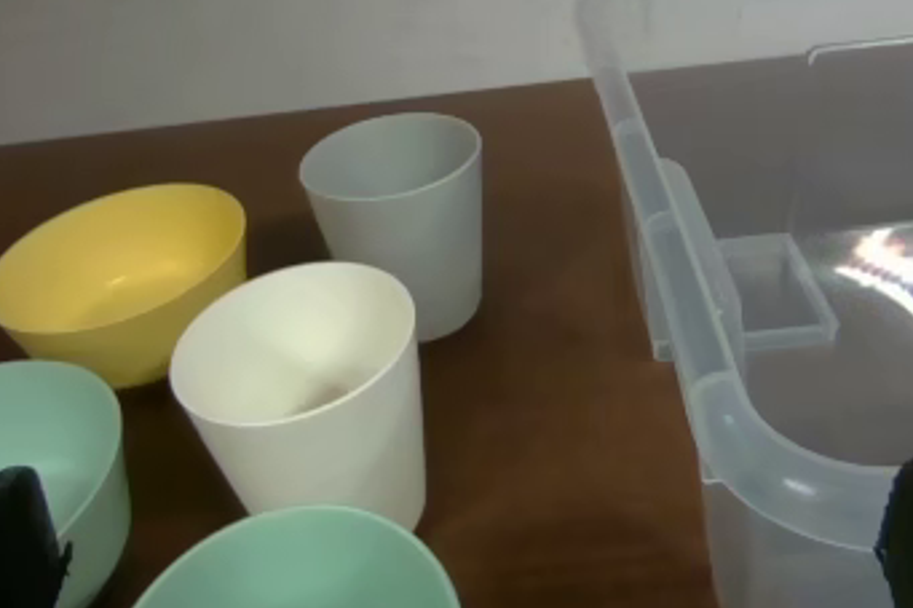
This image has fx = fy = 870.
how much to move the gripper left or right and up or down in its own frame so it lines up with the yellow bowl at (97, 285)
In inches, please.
left by 7.7, down by 6.4
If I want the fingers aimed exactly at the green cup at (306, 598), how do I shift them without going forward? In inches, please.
left by 1.7, down by 4.4
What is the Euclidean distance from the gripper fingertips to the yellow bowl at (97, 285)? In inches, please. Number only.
15.8
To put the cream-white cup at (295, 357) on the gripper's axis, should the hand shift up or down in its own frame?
down
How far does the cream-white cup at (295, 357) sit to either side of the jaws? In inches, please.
left by 2.6
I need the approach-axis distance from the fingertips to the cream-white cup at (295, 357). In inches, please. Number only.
7.2
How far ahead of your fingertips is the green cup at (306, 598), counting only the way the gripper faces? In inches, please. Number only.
3.1
